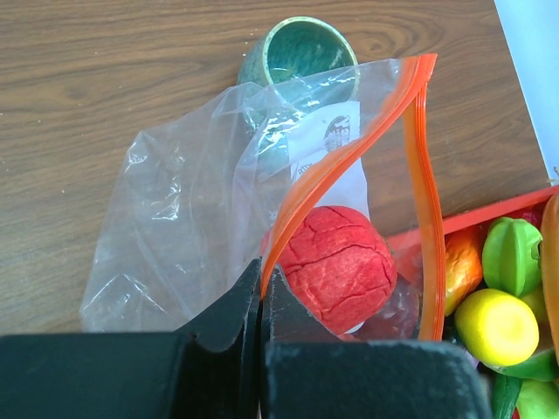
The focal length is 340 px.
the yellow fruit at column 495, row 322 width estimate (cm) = 7.2
